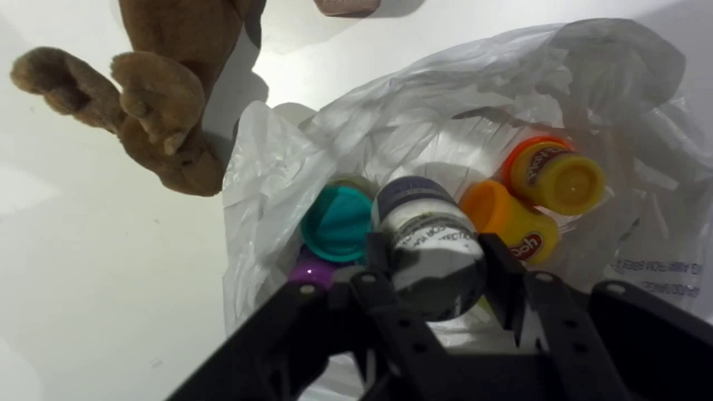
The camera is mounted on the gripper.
Input: What distance is the spot at [621, 59] from the camera at? A rough figure will do.
Output: 23 cm
Input: What distance is the spot at [479, 206] from the camera at? A rough figure will do.
Output: 28 cm
Input: What distance is the spot at [437, 297] from the camera at? A rough figure will do.
Output: 16 cm
